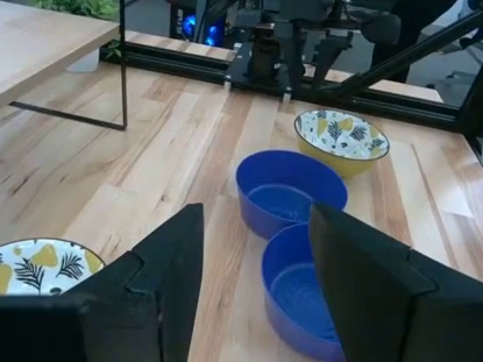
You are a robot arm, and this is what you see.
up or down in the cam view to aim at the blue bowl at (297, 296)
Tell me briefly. Go down to aim at the blue bowl at (297, 296).
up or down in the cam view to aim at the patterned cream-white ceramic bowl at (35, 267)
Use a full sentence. Go down to aim at the patterned cream-white ceramic bowl at (35, 267).
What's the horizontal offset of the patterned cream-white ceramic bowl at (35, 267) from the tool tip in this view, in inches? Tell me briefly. Should be 6.3 in left.
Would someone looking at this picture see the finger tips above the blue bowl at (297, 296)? Yes.
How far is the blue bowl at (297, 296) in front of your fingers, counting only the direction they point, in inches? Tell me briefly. I'd say 7.2 in.
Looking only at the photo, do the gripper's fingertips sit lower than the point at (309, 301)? No.
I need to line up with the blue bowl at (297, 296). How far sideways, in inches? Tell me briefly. Just about 2.1 in right.
